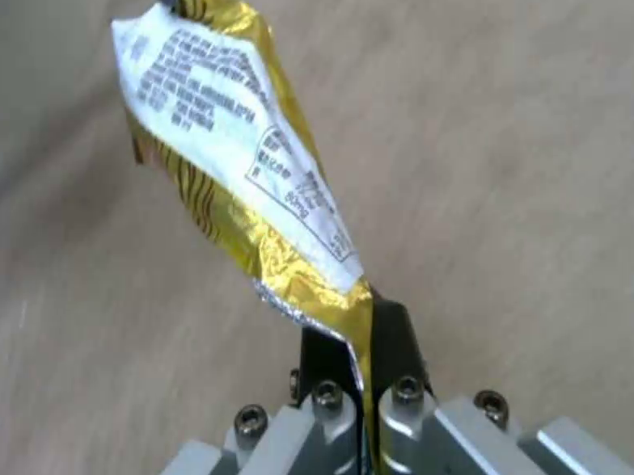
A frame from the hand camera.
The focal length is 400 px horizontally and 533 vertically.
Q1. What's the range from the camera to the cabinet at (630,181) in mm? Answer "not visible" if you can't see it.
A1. not visible

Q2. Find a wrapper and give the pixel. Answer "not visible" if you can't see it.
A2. (238,157)

